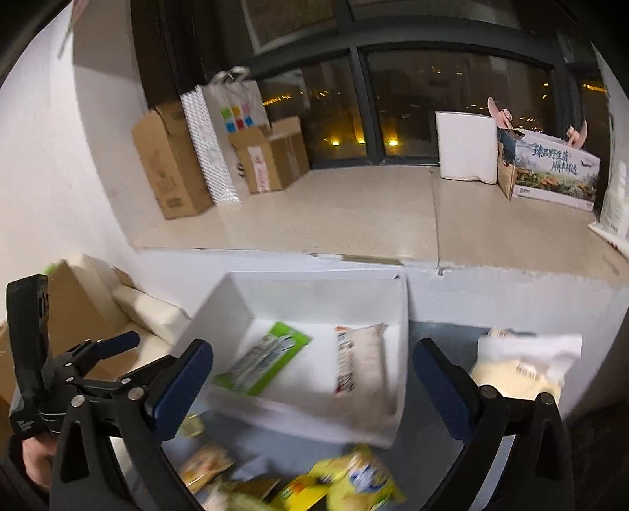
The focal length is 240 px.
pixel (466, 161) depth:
0.467 metres
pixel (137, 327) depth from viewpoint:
0.939 metres
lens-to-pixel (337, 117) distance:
0.708 metres
